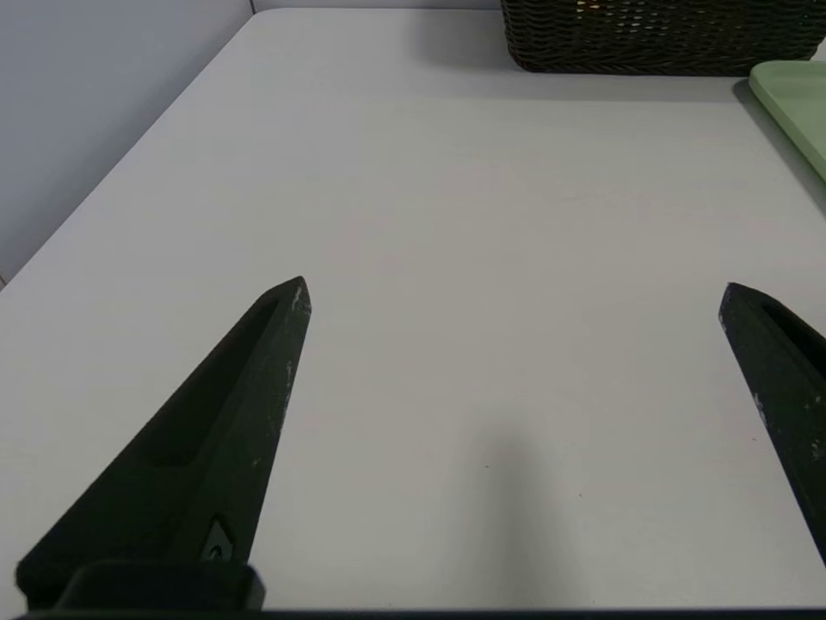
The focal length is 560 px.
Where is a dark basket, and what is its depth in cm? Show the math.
Pixel: (669, 39)
Endpoints: (506, 38), (824, 38)
Apparent size = 824 - 506 = 318 px
Physical size ≈ 23.8 cm
Depth = focal length · physical size / apparent size = 560 · 23.8 / 318 = 41.9 cm
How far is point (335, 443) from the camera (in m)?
0.201
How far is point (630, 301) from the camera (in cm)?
25.3
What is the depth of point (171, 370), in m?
0.225
